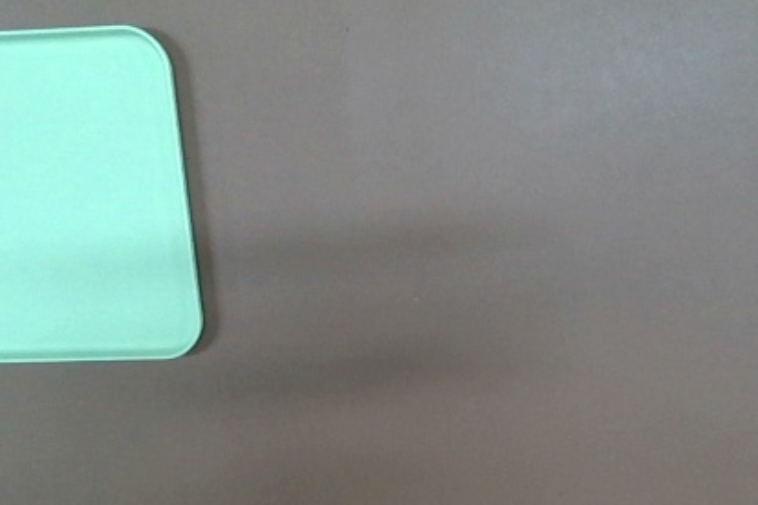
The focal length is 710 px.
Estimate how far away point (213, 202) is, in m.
0.571
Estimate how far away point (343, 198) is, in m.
0.564
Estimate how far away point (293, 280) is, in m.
0.582
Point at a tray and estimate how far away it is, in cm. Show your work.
Position in the image: (39, 225)
Edges: (35, 31), (42, 361)
Size in the image = sqrt((42 - 35)^2 + (361 - 31)^2) = 330 px
Actual size ≈ 27.0 cm
Depth = focal length * actual size / size in the image = 710 * 27.0 / 330 = 58.1 cm
